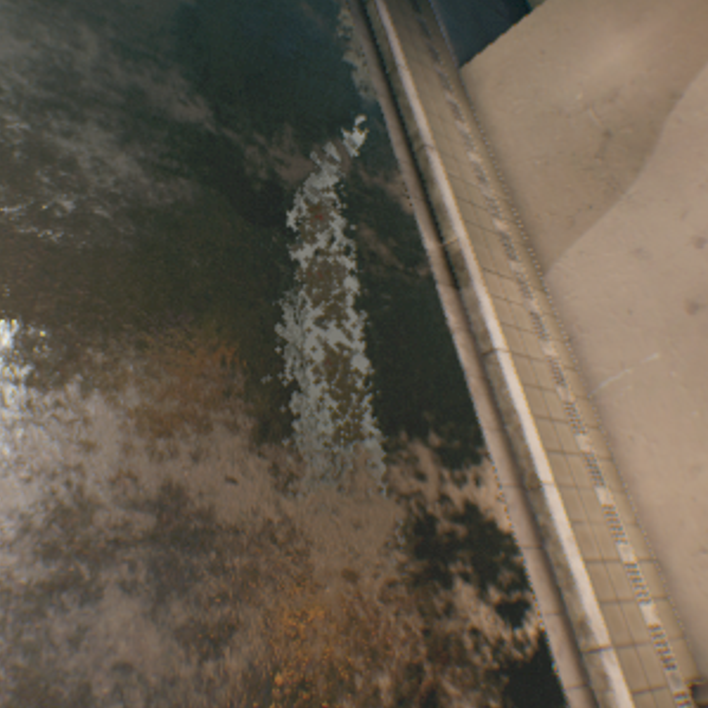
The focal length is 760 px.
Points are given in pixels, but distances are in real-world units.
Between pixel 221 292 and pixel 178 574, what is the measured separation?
2.15 m

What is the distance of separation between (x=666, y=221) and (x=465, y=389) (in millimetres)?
3186

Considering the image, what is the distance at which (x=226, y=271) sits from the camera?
19.7ft

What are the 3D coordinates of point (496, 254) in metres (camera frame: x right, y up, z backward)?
(1.64, 1.25, -9.25)

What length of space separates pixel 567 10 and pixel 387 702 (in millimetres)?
8681

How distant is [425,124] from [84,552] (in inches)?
277

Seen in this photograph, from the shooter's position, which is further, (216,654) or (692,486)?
(692,486)

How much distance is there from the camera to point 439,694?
5877mm

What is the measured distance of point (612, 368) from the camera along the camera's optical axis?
9145 millimetres

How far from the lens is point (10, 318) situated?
14.5 feet

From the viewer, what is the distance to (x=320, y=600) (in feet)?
17.7

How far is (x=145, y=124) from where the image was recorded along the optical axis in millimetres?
6019

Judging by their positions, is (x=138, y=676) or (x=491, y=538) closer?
(x=138, y=676)

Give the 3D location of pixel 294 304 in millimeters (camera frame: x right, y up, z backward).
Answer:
(-531, 458, -6480)

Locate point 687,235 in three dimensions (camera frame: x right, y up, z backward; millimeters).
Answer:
(3576, 1369, -8715)

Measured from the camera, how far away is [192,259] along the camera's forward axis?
5.80m

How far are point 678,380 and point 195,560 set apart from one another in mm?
5899

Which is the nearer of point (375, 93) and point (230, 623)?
point (230, 623)

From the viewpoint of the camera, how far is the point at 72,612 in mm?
4099

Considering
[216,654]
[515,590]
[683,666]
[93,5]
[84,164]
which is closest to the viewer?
[216,654]

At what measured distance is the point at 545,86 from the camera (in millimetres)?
10139

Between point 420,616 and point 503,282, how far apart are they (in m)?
4.24

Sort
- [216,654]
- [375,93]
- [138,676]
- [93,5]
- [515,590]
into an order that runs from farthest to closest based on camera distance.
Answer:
[375,93], [515,590], [93,5], [216,654], [138,676]
